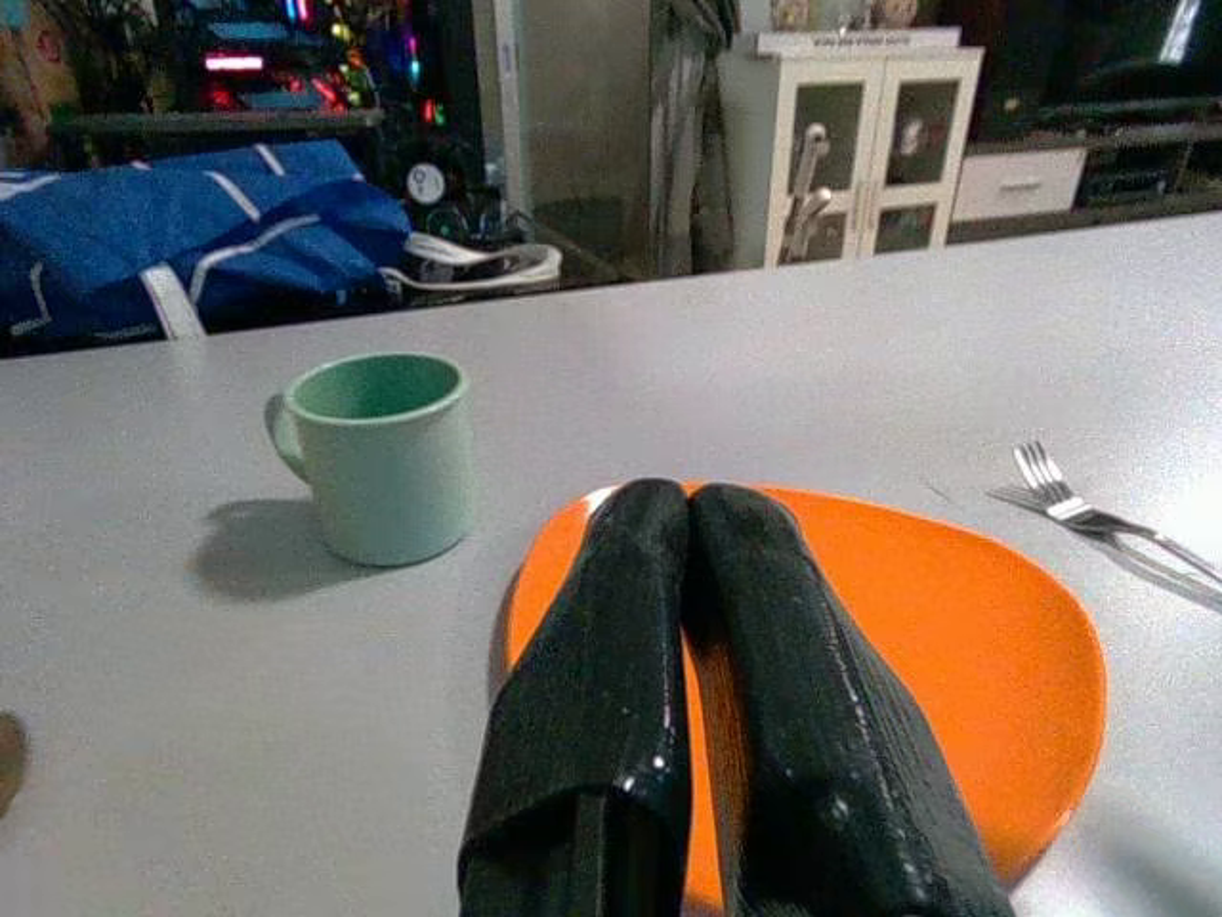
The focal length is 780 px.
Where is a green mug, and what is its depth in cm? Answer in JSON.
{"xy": [384, 453], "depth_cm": 34.9}
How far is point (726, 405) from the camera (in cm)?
53.2
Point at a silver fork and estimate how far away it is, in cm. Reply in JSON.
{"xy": [1106, 530], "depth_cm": 39.8}
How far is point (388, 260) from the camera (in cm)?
75.4
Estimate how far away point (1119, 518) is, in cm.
40.7
